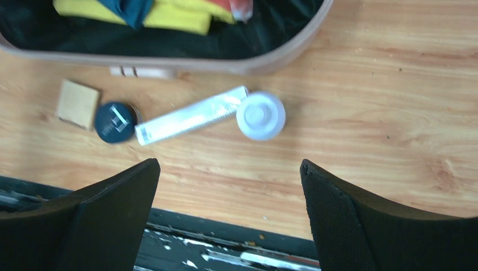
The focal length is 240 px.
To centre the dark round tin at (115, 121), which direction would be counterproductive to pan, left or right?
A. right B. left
A
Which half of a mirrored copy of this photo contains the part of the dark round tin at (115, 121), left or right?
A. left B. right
B
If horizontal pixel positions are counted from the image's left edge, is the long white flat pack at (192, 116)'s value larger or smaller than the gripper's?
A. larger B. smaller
B
